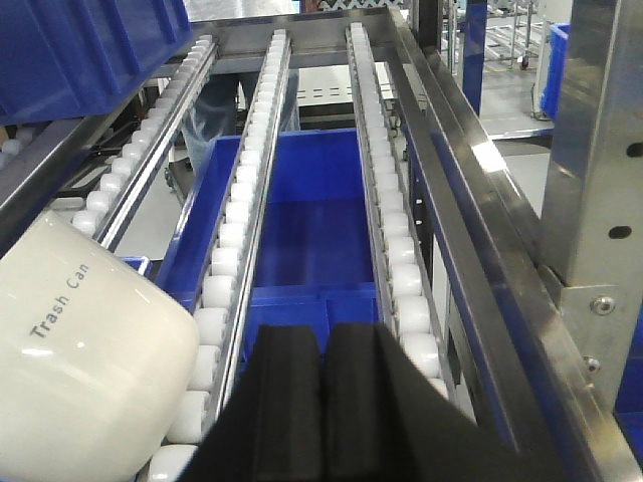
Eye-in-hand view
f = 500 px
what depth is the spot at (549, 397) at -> It's 0.279 m away.
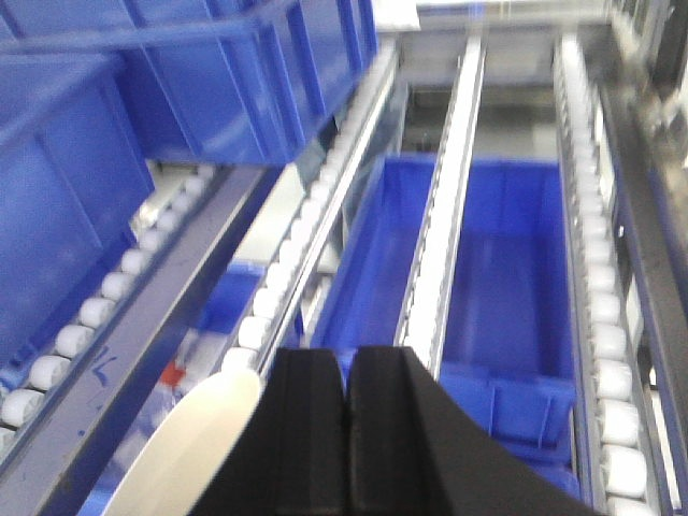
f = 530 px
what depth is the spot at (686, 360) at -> It's 0.423 m away.
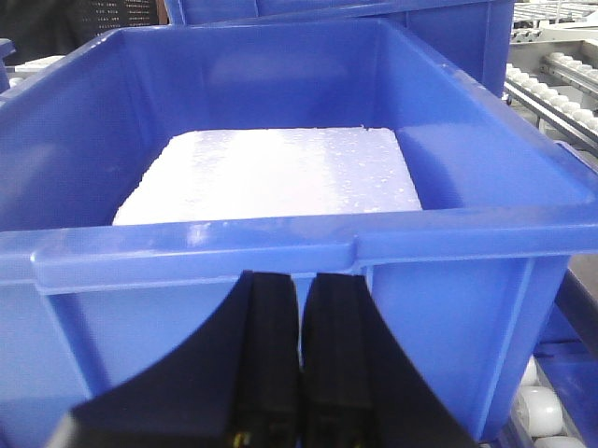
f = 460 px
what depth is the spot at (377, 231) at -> It's 0.179 m away.
